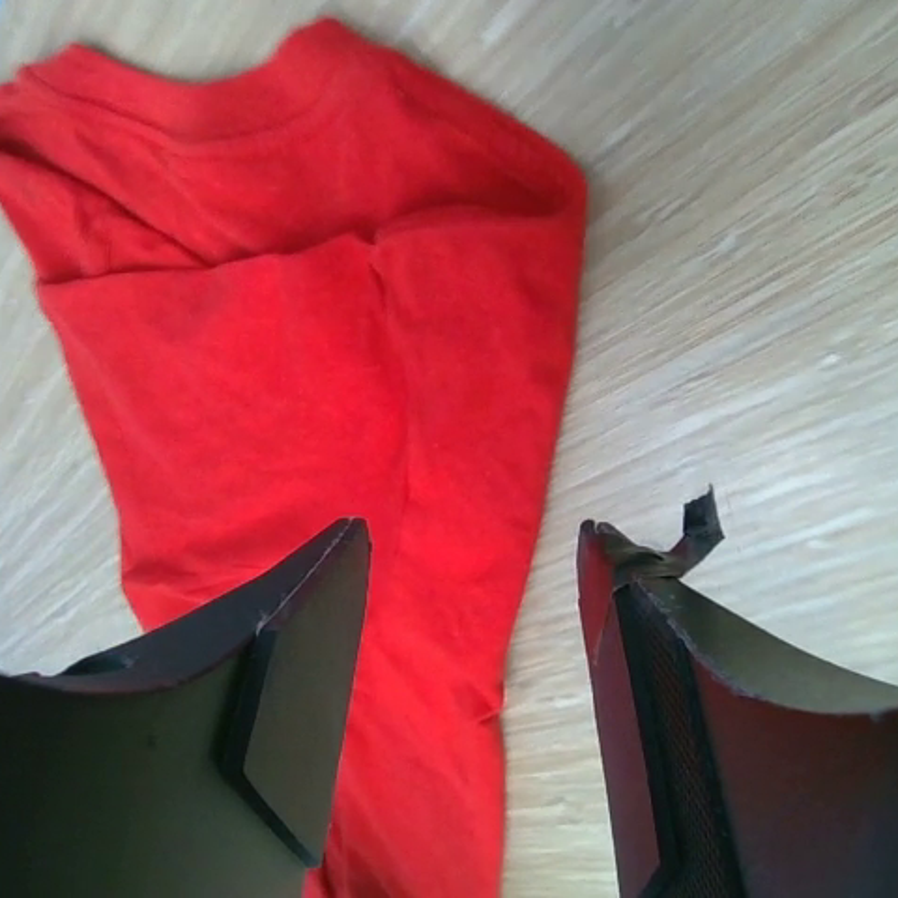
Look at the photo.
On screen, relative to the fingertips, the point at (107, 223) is higher.
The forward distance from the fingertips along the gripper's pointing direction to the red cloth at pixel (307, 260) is 131mm.
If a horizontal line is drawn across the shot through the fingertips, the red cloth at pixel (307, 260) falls above it.
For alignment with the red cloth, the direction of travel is left.
